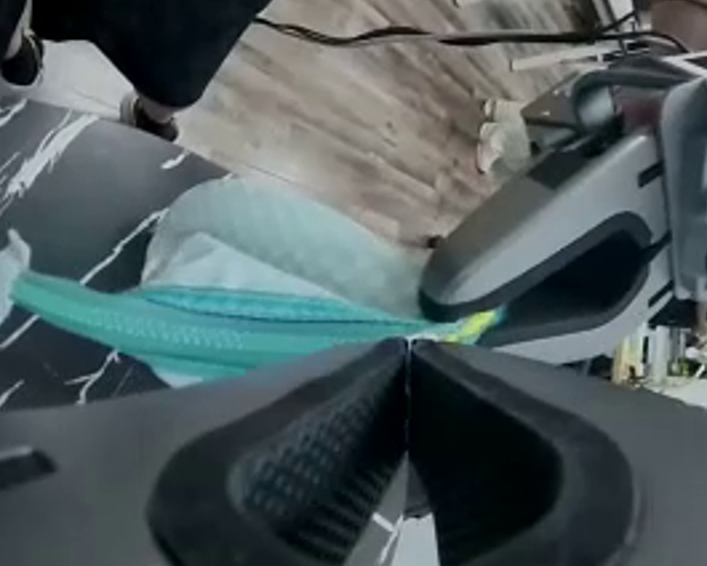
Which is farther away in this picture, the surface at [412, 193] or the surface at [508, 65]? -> The surface at [508, 65]
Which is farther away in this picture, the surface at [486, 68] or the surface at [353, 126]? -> The surface at [486, 68]
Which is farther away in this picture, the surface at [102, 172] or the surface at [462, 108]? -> The surface at [462, 108]
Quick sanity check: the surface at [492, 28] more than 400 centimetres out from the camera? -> No
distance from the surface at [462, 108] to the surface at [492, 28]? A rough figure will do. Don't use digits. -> Seventy-six centimetres
